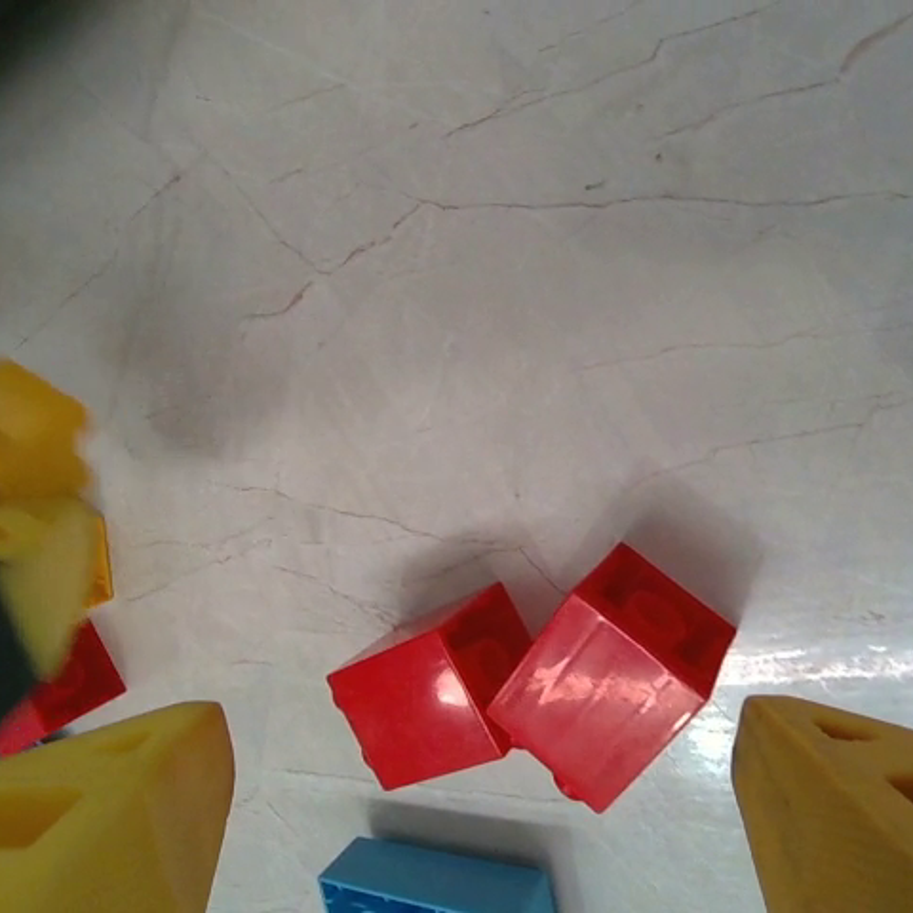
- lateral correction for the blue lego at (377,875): left
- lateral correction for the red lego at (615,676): right
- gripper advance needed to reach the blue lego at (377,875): 6.6 cm
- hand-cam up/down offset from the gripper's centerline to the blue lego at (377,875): down: 12.3 cm
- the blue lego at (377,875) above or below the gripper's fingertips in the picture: below
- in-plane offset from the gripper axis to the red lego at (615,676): right: 2.7 cm / down: 2.8 cm
